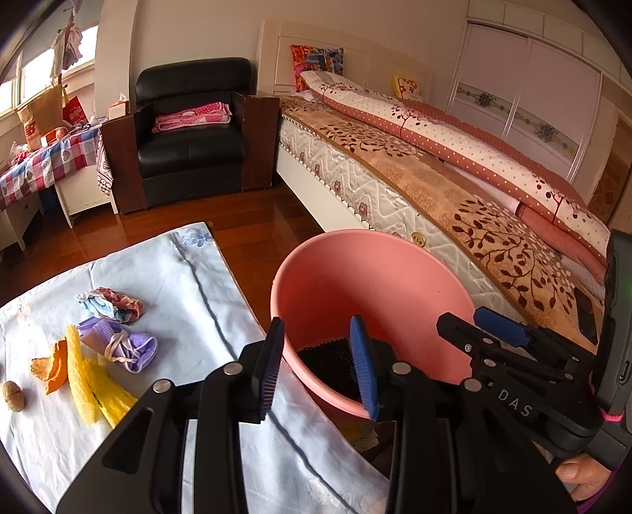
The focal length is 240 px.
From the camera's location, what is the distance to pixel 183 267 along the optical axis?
24.4cm

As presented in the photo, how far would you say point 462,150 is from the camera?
1.949 feet

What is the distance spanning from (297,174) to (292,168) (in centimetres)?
7.1

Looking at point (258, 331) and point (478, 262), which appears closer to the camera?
point (258, 331)

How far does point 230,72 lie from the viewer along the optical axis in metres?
1.170

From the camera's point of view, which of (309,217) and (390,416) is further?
(309,217)

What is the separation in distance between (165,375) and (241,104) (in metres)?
1.258

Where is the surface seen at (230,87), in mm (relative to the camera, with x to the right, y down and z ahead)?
(-570, -1137, 1221)

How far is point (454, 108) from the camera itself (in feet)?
7.218

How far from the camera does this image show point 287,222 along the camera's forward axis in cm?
117.5

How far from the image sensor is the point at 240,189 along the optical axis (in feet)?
4.171

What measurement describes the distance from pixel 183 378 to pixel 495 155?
0.832 m

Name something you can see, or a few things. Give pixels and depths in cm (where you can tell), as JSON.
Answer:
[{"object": "folded pink cloth", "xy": [193, 116], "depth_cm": 107.6}, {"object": "walnut", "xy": [14, 395]}, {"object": "crumpled patterned wrapper", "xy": [112, 304], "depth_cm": 17.7}, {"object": "bed", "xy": [454, 189], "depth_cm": 54.0}, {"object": "wooden floor", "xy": [237, 221], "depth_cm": 112.2}, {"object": "worktop", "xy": [189, 284], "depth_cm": 23.3}]

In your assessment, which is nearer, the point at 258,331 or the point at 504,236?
the point at 258,331

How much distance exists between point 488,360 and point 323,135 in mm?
886

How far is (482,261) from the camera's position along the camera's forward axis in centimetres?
40.1

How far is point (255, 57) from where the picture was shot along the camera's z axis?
1.236m

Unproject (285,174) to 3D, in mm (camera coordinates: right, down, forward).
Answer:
(-164, -456, 1221)
